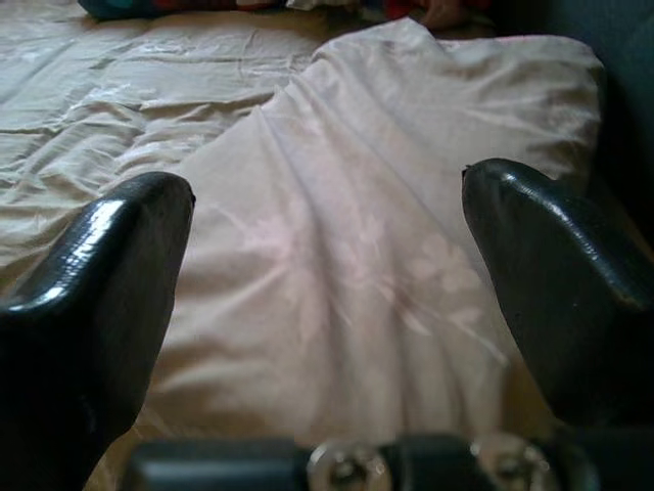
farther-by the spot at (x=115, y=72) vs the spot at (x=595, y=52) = 0.299 metres
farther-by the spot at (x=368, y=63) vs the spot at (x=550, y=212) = 0.427 metres
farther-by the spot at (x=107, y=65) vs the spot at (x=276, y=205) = 0.511 metres
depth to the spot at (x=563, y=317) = 0.067 metres
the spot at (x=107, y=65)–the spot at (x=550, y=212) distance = 0.943 metres
